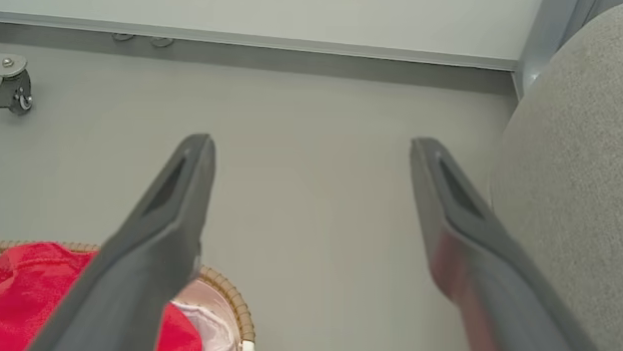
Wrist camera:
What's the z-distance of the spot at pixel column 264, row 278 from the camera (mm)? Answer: 566 mm from the camera.
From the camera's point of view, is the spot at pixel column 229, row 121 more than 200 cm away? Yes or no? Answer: no
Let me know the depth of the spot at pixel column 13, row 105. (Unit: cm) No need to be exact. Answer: Estimated at 68 cm.
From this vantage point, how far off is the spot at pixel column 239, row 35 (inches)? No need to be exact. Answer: 29 in or so.
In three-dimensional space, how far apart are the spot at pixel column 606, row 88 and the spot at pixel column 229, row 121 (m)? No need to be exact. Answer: Close to 0.50 m.
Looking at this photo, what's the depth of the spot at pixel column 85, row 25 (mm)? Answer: Maybe 750 mm.
